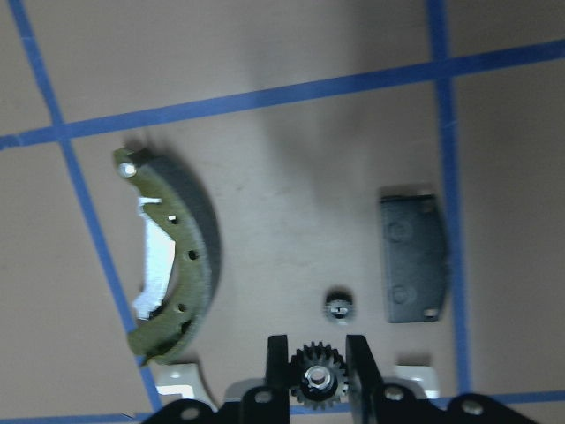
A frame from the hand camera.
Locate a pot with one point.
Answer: I can't find the pot in this picture.
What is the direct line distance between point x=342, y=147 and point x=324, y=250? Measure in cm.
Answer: 7.0 cm
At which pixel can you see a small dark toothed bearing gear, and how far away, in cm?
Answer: x=316, y=379, 12.4 cm
